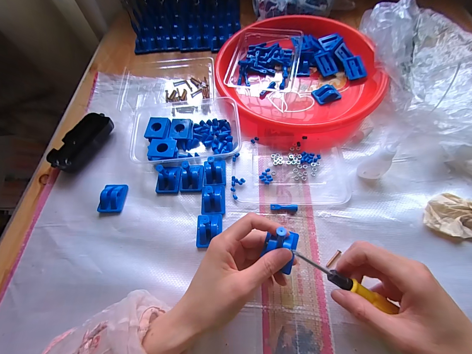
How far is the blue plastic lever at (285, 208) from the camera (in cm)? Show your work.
Opposite edges: (270, 207), (298, 208)
Physical size: about 3.9 cm
Apparent size = sqrt((298 - 270)^2 + (208 - 207)^2) = 28 px
Focal length: about 220 px
Distance = focal length * physical size / apparent size = 220 * 3.9 / 28 = 30.6 cm
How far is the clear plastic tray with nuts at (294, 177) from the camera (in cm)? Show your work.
Opposite edges: (233, 170), (351, 180)
Physical size: about 18.1 cm
Apparent size = sqrt((351 - 233)^2 + (180 - 170)^2) = 118 px
Distance = focal length * physical size / apparent size = 220 * 18.1 / 118 = 33.7 cm
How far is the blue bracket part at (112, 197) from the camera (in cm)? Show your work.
Opposite edges: (99, 197), (126, 197)
Physical size: about 3.9 cm
Apparent size = 126 - 99 = 27 px
Distance = focal length * physical size / apparent size = 220 * 3.9 / 27 = 31.8 cm
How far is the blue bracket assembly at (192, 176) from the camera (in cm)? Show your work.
Opposite edges: (187, 161), (187, 192)
Physical size: about 4.6 cm
Apparent size = 192 - 161 = 31 px
Distance = focal length * physical size / apparent size = 220 * 4.6 / 31 = 32.6 cm
